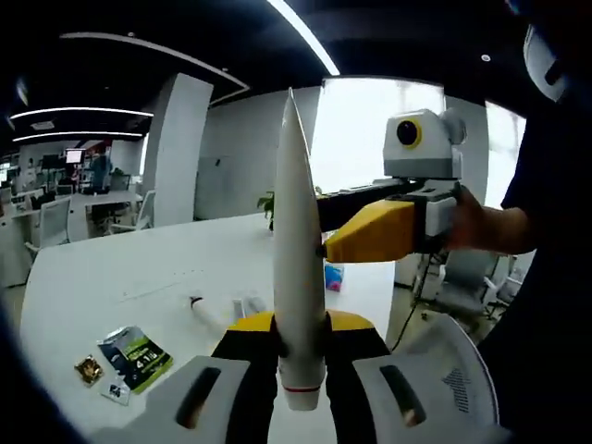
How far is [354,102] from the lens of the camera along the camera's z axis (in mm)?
2245

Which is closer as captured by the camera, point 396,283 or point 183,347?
point 183,347

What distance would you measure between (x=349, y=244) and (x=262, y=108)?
3424 mm

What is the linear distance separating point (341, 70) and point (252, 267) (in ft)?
9.43

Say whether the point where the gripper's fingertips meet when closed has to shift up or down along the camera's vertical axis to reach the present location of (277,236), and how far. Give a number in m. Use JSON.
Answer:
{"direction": "up", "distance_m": 0.044}

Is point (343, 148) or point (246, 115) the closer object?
point (343, 148)

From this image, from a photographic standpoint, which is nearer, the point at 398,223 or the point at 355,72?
the point at 398,223

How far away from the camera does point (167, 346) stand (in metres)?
0.26

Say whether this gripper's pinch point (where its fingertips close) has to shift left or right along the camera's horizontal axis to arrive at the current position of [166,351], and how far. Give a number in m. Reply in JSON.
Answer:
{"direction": "left", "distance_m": 0.252}

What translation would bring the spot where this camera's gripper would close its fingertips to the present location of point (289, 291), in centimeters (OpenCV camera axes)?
(-0.2, -1.8, -3.7)

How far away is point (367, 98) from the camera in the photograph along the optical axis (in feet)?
7.06

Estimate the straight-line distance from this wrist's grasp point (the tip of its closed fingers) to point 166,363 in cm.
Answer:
32.4

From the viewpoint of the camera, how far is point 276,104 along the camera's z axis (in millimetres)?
2734

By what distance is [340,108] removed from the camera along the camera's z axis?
7.703 feet

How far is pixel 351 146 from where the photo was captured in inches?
93.21

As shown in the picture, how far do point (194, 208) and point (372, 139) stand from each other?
3551 mm

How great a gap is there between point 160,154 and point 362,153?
2.78 meters

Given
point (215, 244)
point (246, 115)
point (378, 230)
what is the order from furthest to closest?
1. point (246, 115)
2. point (215, 244)
3. point (378, 230)

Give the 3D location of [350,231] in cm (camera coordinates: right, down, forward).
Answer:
(1.9, 0.4, 7.4)

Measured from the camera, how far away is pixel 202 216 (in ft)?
11.85

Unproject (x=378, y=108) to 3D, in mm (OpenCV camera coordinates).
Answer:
(1042, -1492, 2115)

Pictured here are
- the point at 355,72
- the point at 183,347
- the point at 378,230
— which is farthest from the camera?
the point at 355,72

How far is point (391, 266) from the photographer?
2.821ft

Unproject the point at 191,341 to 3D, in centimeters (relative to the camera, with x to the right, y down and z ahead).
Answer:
(-21.9, 24.2, 29.4)

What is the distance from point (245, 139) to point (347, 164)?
1.77 metres

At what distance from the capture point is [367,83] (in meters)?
2.10

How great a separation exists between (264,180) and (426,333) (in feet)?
9.53
